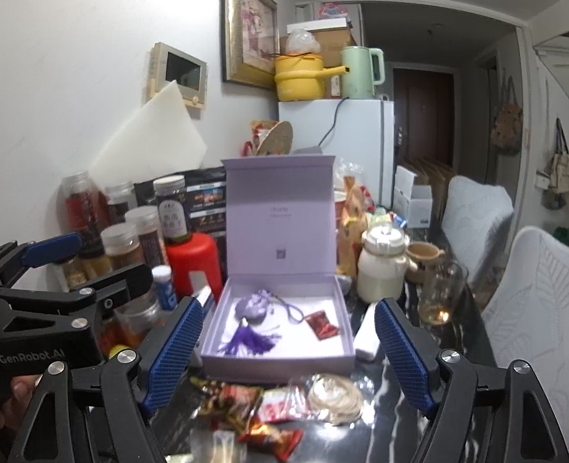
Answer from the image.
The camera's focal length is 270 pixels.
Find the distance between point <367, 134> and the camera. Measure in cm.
roughly 105.2 centimetres
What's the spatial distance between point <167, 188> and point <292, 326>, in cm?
roughly 33.1 centimetres
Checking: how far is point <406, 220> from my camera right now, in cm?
roughly 89.2 centimetres
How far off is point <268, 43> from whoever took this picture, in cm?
roughly 103.2 centimetres
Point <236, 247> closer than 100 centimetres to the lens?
yes
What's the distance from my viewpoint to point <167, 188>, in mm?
roughly 429 millimetres
